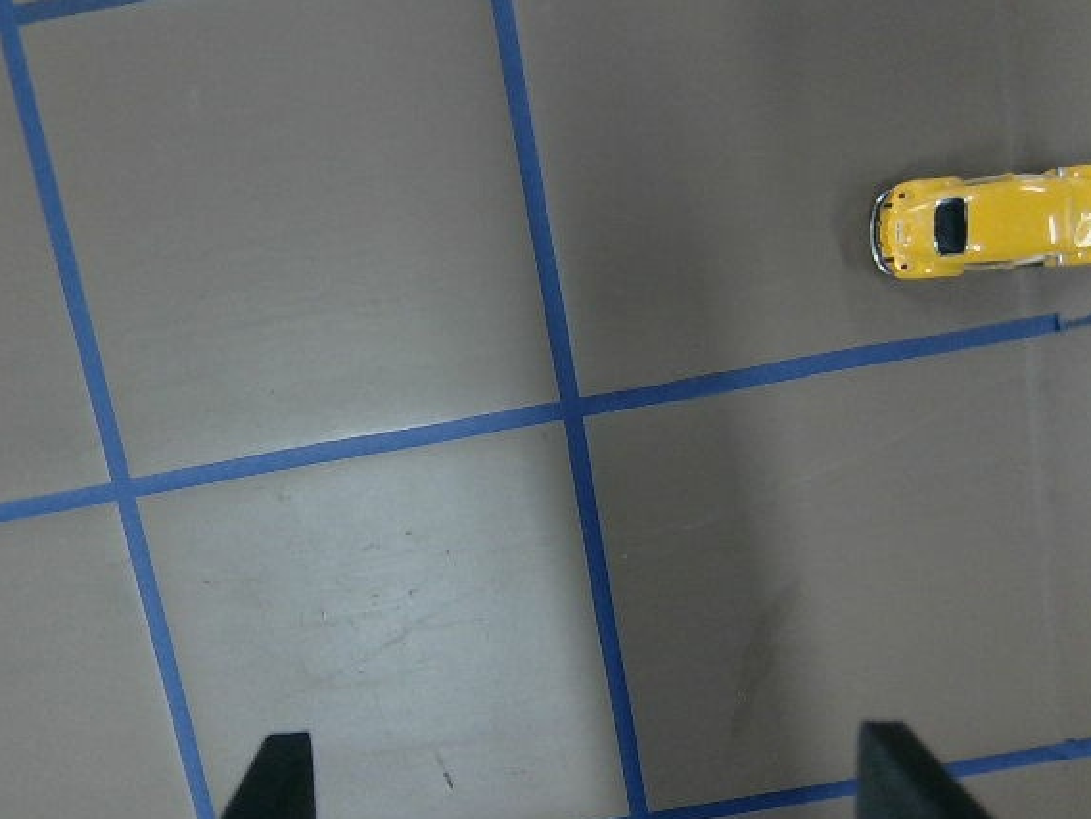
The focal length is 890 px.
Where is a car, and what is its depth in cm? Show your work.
Pixel: (936, 227)
Opposite edges: (991, 176), (999, 266)
Span in the image = √((999 − 991)² + (266 − 176)²) = 90 px
True span ≈ 4.2 cm
Depth = focal length × true span / span in the image = 890 × 4.2 / 90 = 41.5 cm
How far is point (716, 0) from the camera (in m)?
0.431
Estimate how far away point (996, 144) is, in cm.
44.4
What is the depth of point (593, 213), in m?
0.448
